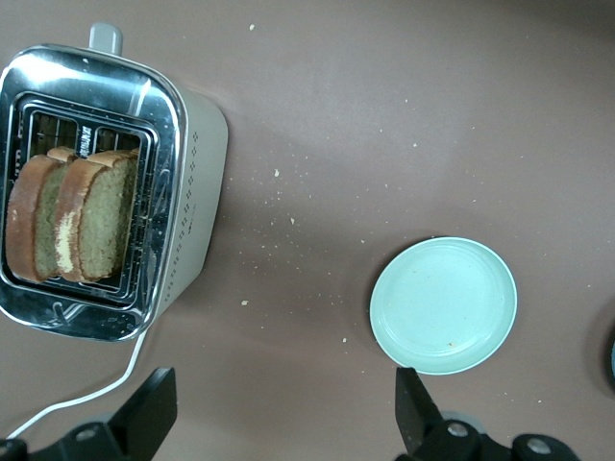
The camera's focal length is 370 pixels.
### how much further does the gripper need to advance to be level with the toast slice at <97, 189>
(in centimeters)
12.0 cm.

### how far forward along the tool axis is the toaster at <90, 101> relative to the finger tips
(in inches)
5.5 in.

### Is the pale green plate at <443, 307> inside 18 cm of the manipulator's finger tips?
No.

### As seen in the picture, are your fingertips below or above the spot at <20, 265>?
Below.

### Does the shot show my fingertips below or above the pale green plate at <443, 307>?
Below.

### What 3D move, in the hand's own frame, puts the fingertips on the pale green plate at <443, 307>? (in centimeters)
Right 19.5 cm; down 7.0 cm; forward 34.8 cm.

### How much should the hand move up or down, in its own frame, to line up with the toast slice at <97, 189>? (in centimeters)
Up 8.6 cm.

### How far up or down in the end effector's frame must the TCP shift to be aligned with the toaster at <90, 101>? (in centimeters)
Up 15.6 cm.

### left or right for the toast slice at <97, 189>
Left.

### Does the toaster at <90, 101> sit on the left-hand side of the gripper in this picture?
Yes.

